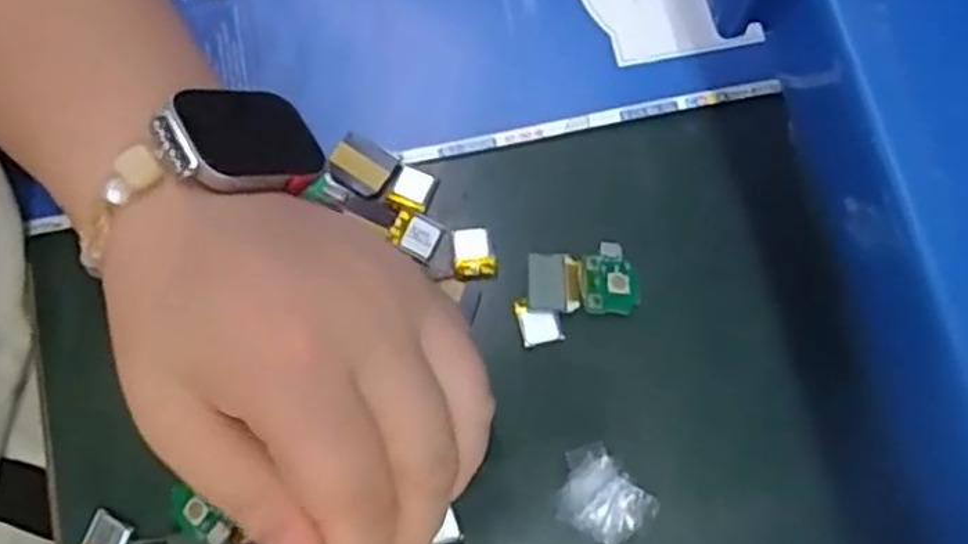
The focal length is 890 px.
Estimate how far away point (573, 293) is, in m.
0.309
